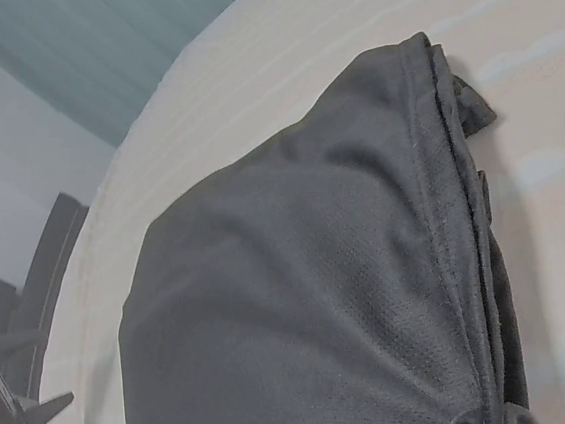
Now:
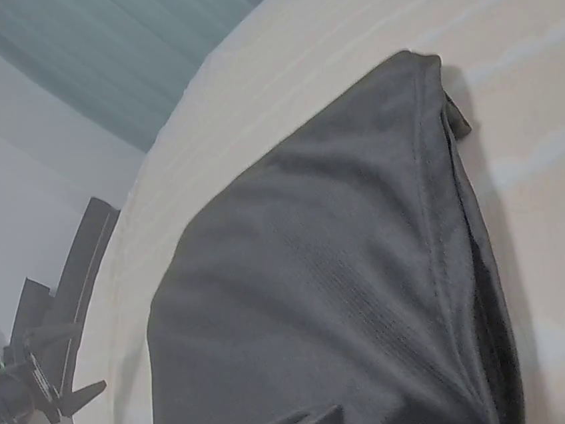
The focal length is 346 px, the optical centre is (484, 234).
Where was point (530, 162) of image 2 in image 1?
out of view
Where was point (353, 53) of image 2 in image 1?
[354, 42]
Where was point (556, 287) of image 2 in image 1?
out of view
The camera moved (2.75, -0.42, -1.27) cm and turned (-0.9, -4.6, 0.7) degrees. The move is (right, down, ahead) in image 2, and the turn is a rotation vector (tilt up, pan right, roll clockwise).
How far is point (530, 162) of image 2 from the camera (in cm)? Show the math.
In image 1: out of view, so can't triangulate
Estimated depth ~ 14.7 cm
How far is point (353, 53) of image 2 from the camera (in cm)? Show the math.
In image 1: (354, 42)
Lens distortion: too large to triangulate
Estimated depth ~ 28.7 cm
